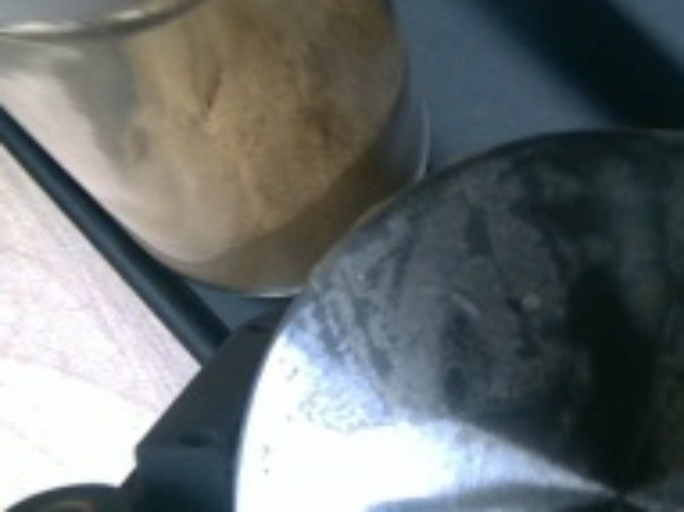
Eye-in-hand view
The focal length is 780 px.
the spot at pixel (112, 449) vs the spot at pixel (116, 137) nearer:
spot at pixel (116, 137)
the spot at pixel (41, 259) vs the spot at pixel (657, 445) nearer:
spot at pixel (657, 445)
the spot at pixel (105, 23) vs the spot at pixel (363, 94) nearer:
spot at pixel (105, 23)
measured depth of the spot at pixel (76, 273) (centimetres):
22.3
